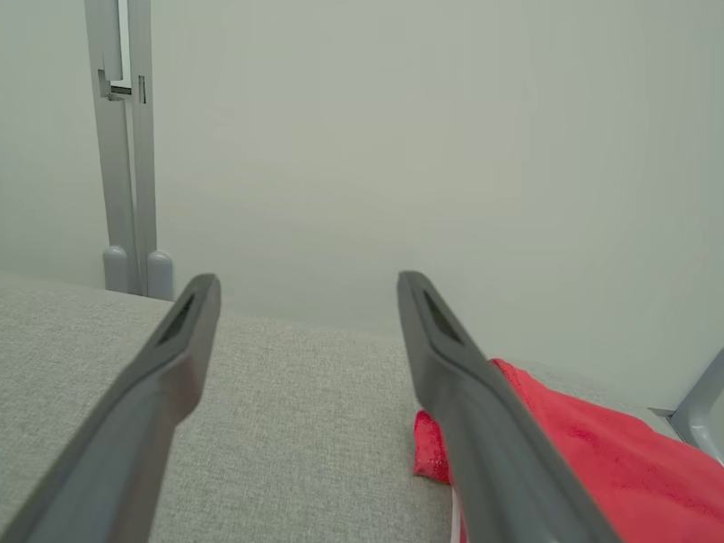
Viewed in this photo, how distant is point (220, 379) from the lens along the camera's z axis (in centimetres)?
30.3

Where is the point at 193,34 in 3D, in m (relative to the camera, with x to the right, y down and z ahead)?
(-0.207, -0.296, 0.514)

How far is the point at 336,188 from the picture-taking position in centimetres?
62.4

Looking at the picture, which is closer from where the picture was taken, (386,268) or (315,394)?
(315,394)

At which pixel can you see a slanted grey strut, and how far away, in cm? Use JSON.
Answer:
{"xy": [715, 380], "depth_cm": 82.0}

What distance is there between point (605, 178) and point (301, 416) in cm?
55.0

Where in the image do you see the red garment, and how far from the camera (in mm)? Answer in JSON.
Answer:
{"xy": [614, 467], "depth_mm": 272}

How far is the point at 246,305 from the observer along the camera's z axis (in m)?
0.713

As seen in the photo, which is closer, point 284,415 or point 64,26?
point 284,415

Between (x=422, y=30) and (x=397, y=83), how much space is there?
0.209 ft

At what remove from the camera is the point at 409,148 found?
23.74 inches

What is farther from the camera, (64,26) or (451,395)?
(64,26)

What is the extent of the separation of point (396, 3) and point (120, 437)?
1.871 ft

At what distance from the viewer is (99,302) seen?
0.351 m

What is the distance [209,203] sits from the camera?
24.65 inches

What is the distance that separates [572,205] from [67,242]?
29.73 inches

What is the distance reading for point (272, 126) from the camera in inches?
22.66

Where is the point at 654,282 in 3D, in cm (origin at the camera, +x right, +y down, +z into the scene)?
(43.4, 1.5, 73.2)

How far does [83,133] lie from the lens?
562 mm
